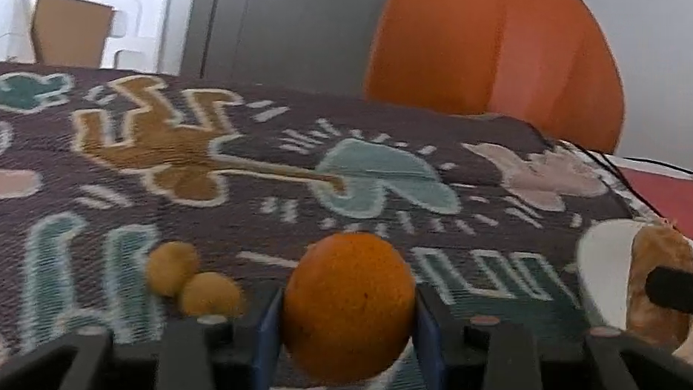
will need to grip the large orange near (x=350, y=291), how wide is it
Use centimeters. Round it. 3 cm, roughly.
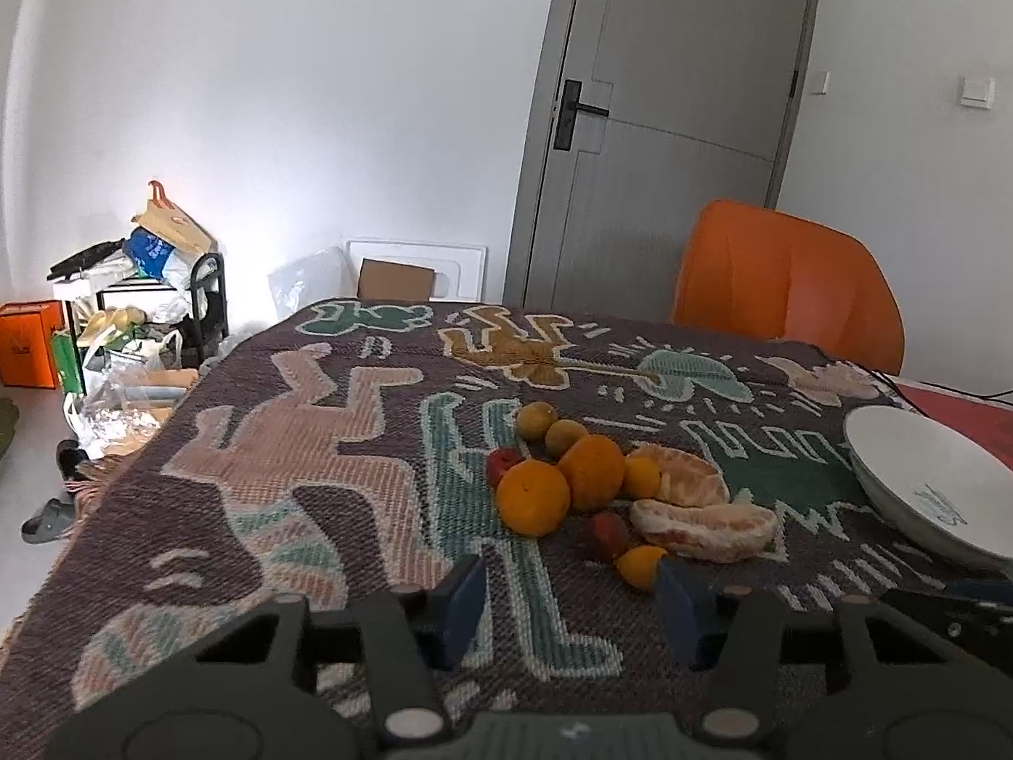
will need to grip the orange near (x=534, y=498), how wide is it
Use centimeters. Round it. 4 cm, roughly.
